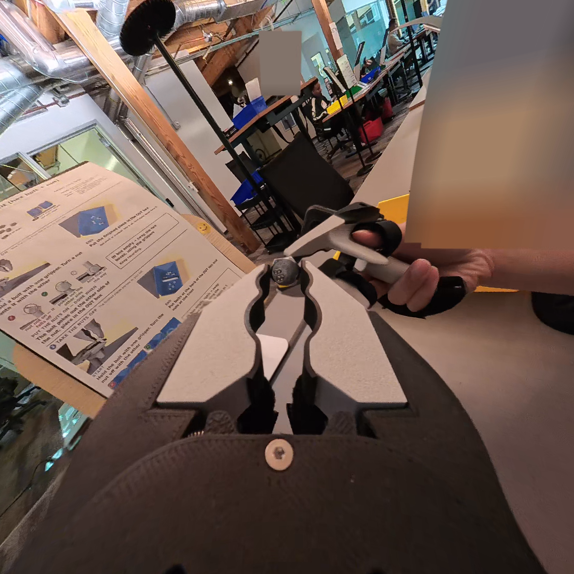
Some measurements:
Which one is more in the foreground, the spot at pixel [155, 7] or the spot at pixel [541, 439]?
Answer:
The spot at pixel [541, 439]
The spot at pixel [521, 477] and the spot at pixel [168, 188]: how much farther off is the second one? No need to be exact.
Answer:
364 cm
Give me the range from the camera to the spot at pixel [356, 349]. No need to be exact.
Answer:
8 cm
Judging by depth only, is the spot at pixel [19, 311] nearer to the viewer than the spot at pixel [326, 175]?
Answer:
Yes
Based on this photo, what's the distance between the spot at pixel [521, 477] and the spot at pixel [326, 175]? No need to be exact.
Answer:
123 cm
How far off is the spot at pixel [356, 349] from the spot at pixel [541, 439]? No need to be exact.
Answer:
31 cm
